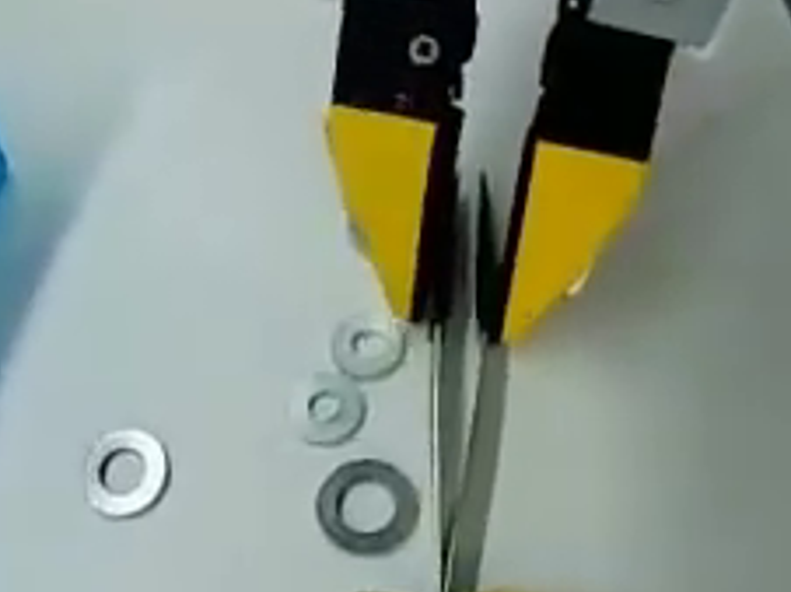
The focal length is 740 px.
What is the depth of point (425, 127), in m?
0.13
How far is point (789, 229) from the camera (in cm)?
17.6
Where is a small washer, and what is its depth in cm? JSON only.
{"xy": [355, 474], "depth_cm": 13.8}
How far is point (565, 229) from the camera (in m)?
0.13
